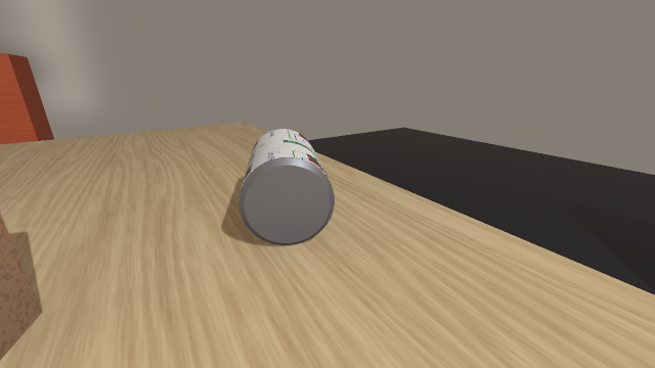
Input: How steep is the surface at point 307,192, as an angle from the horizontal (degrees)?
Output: 90 deg
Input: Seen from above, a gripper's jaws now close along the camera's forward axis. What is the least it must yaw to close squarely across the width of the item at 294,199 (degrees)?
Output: 81 deg
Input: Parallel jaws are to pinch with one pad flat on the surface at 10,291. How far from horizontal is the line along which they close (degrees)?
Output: 0 deg
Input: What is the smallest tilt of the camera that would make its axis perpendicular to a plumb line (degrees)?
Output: 20 deg
